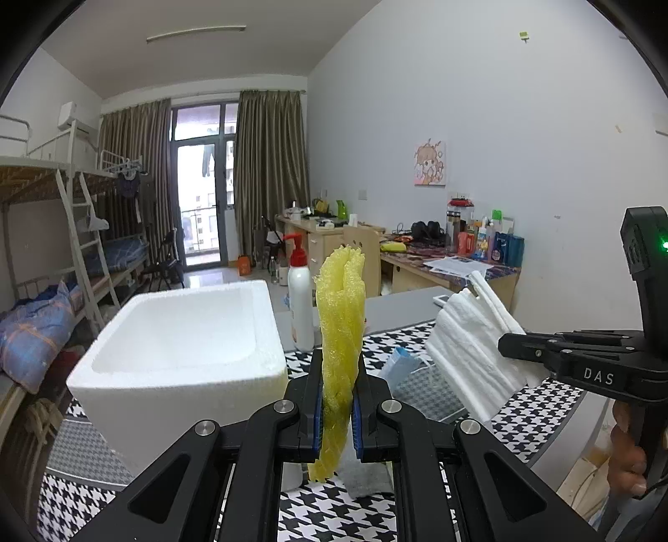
[INFO] 3D distance between the surface at <538, 347> and the surface at <478, 244>: 1200 millimeters.
[INFO] 3D distance between the surface at <479, 179> and the surface at <492, 120>: 362 millimeters.
[INFO] 3D distance between the surface at <507, 417> and the surface at <244, 323>: 368 millimeters.
[INFO] the surface at <492, 120> depth (from camera): 949 millimeters.
[INFO] distance camera to the surface at <507, 417>: 263 millimeters.
[INFO] the surface at <479, 179> camera range: 1159 millimeters.
